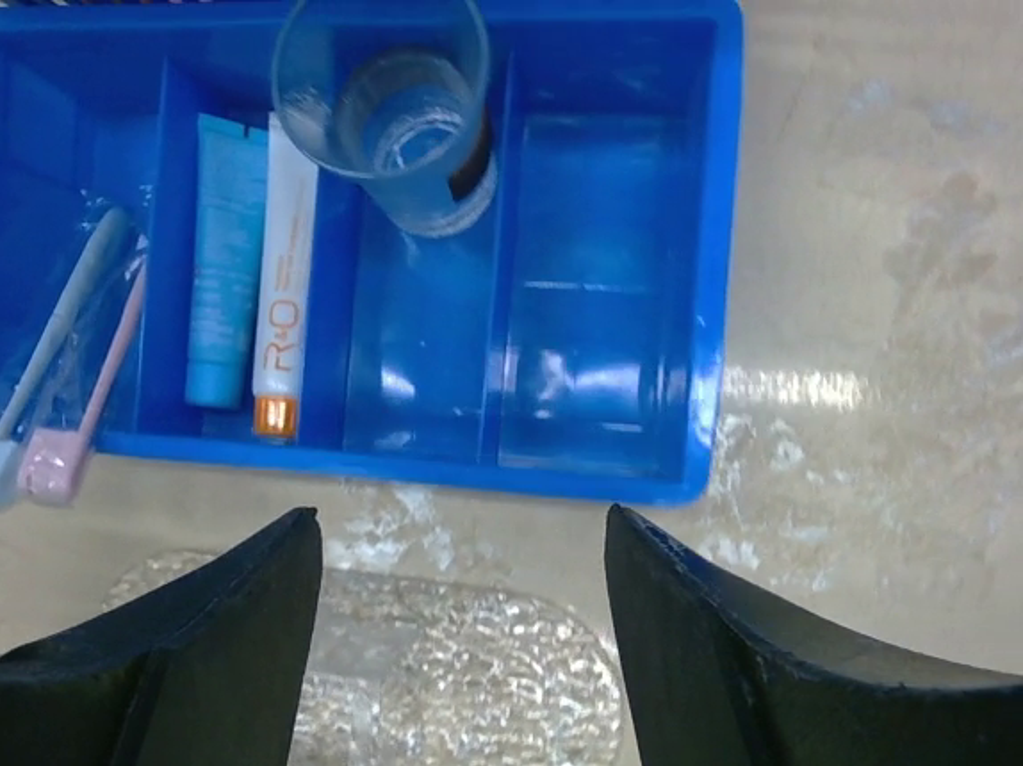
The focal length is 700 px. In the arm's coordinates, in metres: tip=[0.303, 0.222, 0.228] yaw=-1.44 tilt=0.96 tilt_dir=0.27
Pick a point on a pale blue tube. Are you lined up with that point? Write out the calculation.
Pale blue tube: pixel (232, 150)
Where the gripper would land if lowered vertically: (543, 502)
Error right in the picture ≈ -0.158 m
Error up in the picture ≈ 0.182 m
Picture right, in the arm's axes = (cos(yaw), sin(yaw)) = (cos(-1.44), sin(-1.44)) = (0.130, -0.991)
Picture up, in the arm's axes = (-sin(yaw), cos(yaw)) = (0.991, 0.130)
Move = error right × picture right + error up × picture up = -0.158 × (0.130, -0.991) + 0.182 × (0.991, 0.130) = (0.160, 0.180) m
New position = tip + move = (0.303, 0.222) + (0.160, 0.180) = (0.463, 0.402) m
Length of the move = √(0.160² + 0.180²) = 0.241 m
Lined up (within 0.02 m)? 0.241 ≥ 0.02, so no
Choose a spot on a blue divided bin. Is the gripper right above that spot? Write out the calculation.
Blue divided bin: pixel (533, 351)
Where the gripper would land if lowered vertically: (543, 502)
Error right in the picture ≈ -0.004 m
Error up in the picture ≈ 0.076 m
Picture right, in the arm's axes = (cos(yaw), sin(yaw)) = (cos(-1.44), sin(-1.44)) = (0.130, -0.991)
Picture up, in the arm's axes = (-sin(yaw), cos(yaw)) = (0.991, 0.130)
Move = error right × picture right + error up × picture up = -0.004 × (0.130, -0.991) + 0.076 × (0.991, 0.130) = (0.075, 0.014) m
New position = tip + move = (0.303, 0.222) + (0.075, 0.014) = (0.378, 0.236) m
Length of the move = √(0.075² + 0.014²) = 0.076 m
Lined up (within 0.02 m)? 0.076 ≥ 0.02, so no
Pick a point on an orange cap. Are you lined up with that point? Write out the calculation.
Orange cap: pixel (277, 414)
Where the gripper would land if lowered vertically: (543, 502)
Error right in the picture ≈ -0.125 m
Error up in the picture ≈ 0.043 m
Picture right, in the arm's axes = (cos(yaw), sin(yaw)) = (cos(-1.44), sin(-1.44)) = (0.130, -0.991)
Picture up, in the arm's axes = (-sin(yaw), cos(yaw)) = (0.991, 0.130)
Move = error right × picture right + error up × picture up = -0.125 × (0.130, -0.991) + 0.043 × (0.991, 0.130) = (0.026, 0.129) m
New position = tip + move = (0.303, 0.222) + (0.026, 0.129) = (0.329, 0.351) m
Length of the move = √(0.026² + 0.129²) = 0.132 m
Lined up (within 0.02 m)? 0.132 ≥ 0.02, so no
